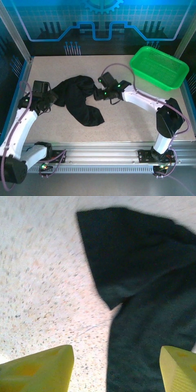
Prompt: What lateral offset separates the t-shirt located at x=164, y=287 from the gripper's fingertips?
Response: right by 0.070 m

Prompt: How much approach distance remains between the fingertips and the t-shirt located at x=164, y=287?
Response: 0.152 m

